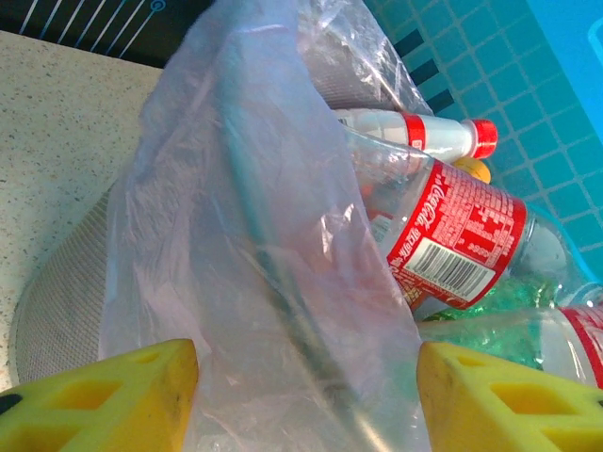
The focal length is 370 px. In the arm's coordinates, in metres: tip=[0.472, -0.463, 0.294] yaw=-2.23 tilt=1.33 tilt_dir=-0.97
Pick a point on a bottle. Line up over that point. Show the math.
Bottle: at (448, 140)
Spot straight below the gripper: (306, 360)
Error right in the image ≈ 0.119 m
Error up in the image ≈ 0.184 m
Image right, in the arm's axes = (cos(yaw), sin(yaw)) = (cos(-2.23), sin(-2.23)) = (-0.612, -0.790)
Image up, in the arm's axes = (-sin(yaw), cos(yaw)) = (0.790, -0.612)
Move = error right · image right + error up · image up = 0.119 · (-0.612, -0.790) + 0.184 · (0.790, -0.612) = (0.073, -0.207) m
New position = tip + move = (0.472, -0.463) + (0.073, -0.207) = (0.545, -0.670) m
Distance to move = √(0.073² + (-0.207)²) = 0.219 m
Lined up already (within 0.02 m)? 0.219 ≥ 0.02, so no
